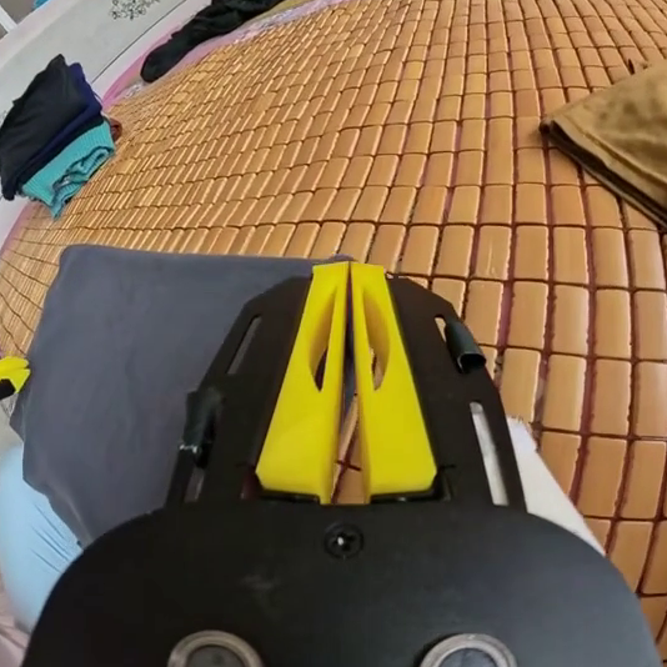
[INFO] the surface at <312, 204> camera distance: 263 millimetres
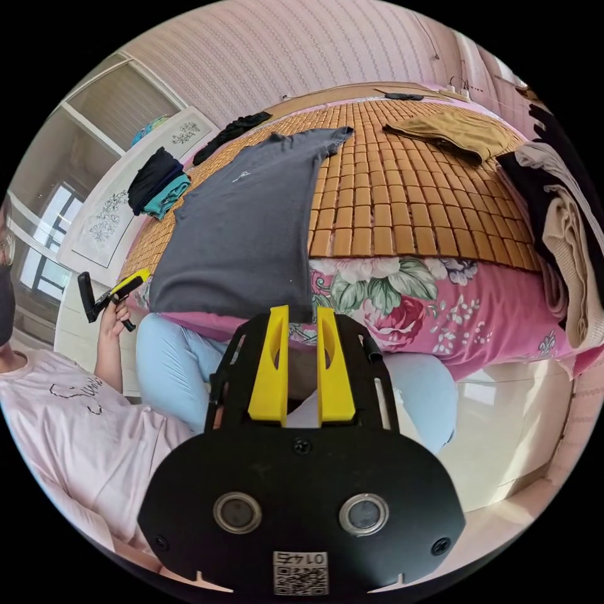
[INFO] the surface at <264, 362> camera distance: 77 millimetres
